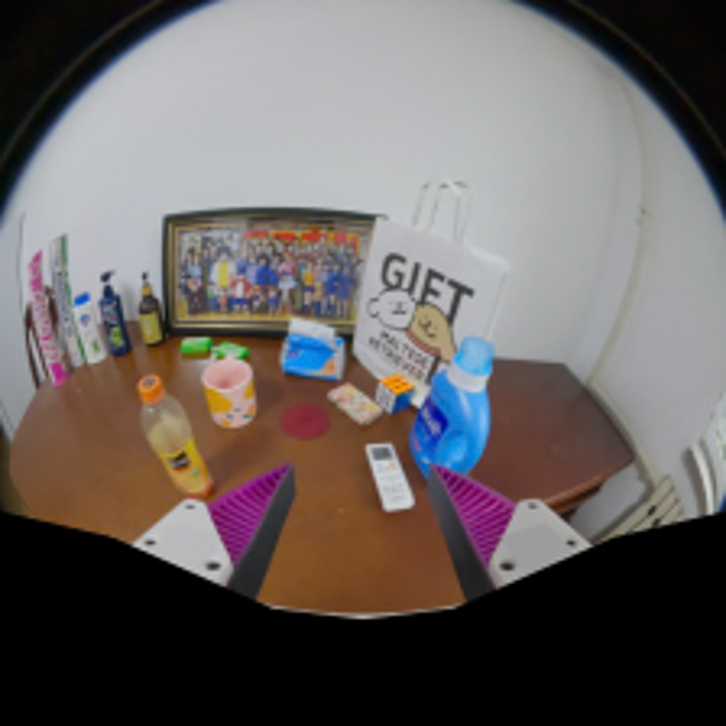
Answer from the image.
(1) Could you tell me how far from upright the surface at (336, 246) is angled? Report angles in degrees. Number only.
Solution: 13
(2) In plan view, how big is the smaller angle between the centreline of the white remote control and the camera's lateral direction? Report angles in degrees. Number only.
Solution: 75
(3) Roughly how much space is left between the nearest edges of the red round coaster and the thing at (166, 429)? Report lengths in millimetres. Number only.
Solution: 175
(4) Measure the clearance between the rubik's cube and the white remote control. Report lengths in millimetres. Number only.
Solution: 102
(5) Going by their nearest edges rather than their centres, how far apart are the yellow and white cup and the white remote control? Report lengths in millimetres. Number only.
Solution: 212
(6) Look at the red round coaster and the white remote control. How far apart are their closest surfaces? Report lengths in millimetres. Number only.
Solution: 90
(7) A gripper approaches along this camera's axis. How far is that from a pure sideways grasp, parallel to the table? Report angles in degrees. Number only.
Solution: 34
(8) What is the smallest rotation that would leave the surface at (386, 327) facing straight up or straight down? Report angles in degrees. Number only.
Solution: 88
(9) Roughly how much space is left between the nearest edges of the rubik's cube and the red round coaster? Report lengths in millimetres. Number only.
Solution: 112
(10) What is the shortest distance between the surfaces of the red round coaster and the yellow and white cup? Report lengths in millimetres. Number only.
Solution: 52
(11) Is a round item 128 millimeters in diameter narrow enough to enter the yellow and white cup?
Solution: Nope
